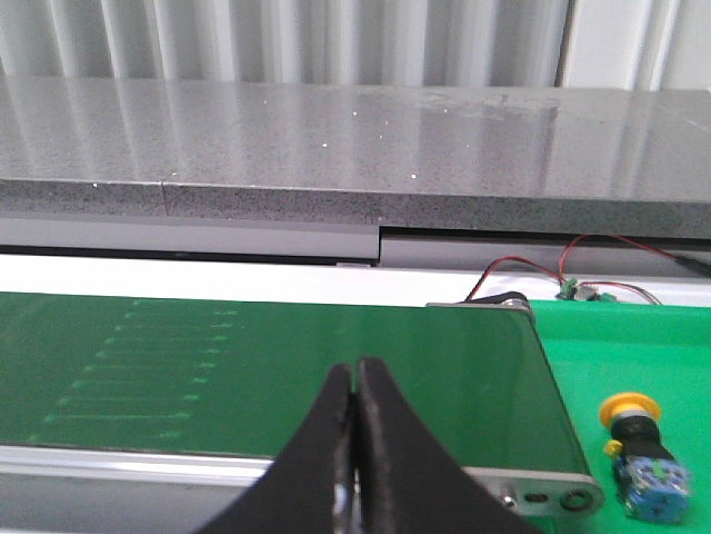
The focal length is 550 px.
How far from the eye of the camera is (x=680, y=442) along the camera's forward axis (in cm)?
38.4

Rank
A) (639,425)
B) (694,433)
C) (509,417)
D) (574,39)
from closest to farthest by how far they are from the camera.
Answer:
1. (509,417)
2. (639,425)
3. (694,433)
4. (574,39)

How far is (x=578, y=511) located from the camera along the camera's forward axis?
0.280 m

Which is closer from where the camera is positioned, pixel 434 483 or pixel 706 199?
pixel 434 483

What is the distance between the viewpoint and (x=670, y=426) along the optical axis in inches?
15.56

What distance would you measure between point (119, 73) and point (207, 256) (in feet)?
2.055

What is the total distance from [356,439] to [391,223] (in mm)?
481

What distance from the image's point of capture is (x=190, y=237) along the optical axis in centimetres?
61.0

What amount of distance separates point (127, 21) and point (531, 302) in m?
0.913

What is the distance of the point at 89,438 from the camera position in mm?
296

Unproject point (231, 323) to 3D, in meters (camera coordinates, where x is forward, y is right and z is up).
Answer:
(0.390, -0.086, -0.049)

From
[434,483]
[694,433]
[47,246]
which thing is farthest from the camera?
[47,246]

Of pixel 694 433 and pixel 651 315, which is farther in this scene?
pixel 651 315

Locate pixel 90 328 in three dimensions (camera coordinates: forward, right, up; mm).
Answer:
(384, -182, -52)

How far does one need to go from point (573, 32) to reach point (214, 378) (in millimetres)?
927

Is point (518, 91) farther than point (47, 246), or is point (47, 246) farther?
point (518, 91)

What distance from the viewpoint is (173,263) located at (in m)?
0.609

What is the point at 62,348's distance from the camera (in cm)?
36.5

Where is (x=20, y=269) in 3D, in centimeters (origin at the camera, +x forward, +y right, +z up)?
(59.8, -35.9, -1.7)

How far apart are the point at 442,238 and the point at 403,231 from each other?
0.042m

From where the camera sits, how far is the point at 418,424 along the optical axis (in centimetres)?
8.6

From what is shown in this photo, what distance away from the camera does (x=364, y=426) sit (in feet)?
0.288
